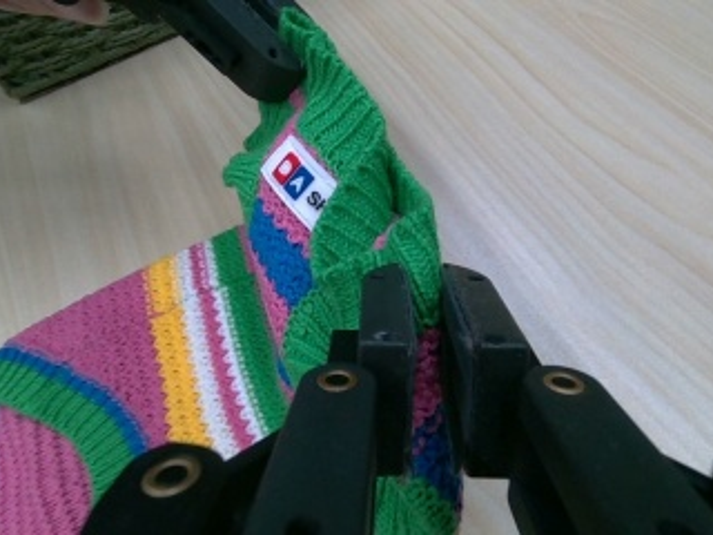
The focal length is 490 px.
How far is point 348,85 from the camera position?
0.409 feet

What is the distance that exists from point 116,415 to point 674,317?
0.213m

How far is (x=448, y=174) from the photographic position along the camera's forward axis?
22.5cm

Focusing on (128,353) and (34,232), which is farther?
(34,232)

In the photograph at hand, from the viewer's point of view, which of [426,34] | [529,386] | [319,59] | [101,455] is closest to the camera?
[529,386]

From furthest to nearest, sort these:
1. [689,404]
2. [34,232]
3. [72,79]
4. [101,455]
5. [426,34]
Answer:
[72,79]
[426,34]
[34,232]
[101,455]
[689,404]

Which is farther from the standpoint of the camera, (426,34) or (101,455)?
(426,34)

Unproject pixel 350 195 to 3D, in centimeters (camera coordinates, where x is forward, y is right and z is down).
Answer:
(10.8, -0.1, -1.6)

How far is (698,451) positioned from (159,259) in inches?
9.01

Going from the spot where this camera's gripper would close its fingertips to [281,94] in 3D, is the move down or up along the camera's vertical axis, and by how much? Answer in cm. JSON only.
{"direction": "up", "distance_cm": 6.2}

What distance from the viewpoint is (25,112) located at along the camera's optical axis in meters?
0.311

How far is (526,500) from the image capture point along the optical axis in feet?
0.222

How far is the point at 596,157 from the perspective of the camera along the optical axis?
0.704 feet

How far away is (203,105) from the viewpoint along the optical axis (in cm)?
28.3

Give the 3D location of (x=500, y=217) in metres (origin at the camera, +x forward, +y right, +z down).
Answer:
(0.209, 0.063, -0.022)

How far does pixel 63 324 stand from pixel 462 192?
0.184 m

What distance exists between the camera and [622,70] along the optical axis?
237mm

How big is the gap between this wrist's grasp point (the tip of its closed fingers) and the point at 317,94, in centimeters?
6.8

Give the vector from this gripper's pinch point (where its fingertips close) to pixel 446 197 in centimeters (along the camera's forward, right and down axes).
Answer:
(10.7, 2.8, -4.1)

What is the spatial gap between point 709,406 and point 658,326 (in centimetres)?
3.1

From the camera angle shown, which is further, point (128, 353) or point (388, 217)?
point (128, 353)

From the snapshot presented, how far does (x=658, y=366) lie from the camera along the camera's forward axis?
0.167 meters

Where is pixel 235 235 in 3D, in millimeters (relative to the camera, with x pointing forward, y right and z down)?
(220, -55, -15)

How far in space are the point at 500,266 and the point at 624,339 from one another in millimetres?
53

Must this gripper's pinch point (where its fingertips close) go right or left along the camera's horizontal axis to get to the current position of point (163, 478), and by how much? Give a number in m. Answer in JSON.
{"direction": "left", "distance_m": 0.035}

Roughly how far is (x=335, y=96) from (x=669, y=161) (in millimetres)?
163

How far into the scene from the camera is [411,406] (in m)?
0.075
